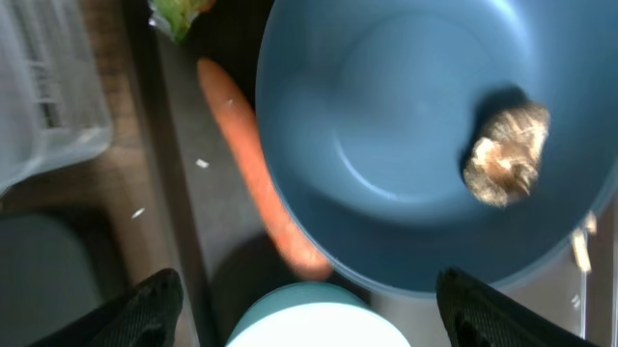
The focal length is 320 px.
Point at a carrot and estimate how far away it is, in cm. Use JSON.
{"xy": [235, 116], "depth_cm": 16.6}
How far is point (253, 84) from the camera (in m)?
0.179
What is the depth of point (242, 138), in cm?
16.7
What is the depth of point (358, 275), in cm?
15.3
